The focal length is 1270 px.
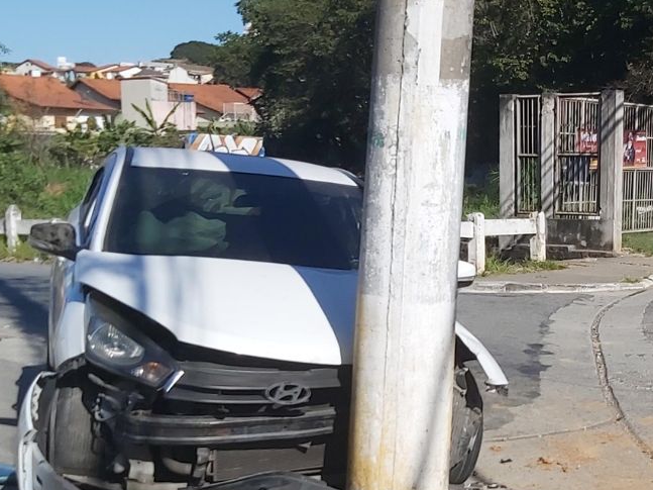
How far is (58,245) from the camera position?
6.32m

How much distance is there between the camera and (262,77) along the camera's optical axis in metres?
62.0

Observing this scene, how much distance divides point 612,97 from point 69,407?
55.6 ft

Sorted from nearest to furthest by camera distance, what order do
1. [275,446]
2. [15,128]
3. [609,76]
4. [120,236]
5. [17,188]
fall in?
[275,446] → [120,236] → [17,188] → [15,128] → [609,76]

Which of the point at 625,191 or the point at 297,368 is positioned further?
the point at 625,191

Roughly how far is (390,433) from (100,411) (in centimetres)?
117

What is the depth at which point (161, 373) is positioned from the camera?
16.7 ft

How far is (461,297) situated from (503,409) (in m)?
6.81

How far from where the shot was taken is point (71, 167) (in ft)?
119

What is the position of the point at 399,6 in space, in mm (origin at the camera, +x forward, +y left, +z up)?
(5104, -293, 952)

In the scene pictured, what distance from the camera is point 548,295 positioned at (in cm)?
1604

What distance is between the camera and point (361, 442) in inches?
201

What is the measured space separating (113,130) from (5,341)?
28028 millimetres

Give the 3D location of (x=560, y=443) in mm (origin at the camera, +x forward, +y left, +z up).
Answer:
(7394, -1388, -1175)

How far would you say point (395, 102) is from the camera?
5.11 meters

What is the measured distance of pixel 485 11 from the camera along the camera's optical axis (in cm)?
4864

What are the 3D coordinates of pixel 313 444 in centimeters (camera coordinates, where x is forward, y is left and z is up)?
(530, 5, -83)

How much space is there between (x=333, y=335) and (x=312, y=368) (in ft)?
0.66

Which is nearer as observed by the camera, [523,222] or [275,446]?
[275,446]

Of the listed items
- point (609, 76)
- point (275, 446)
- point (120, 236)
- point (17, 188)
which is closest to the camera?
point (275, 446)

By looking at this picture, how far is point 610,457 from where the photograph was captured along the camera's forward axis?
7042mm

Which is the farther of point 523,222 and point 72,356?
point 523,222

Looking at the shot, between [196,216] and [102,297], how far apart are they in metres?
1.43
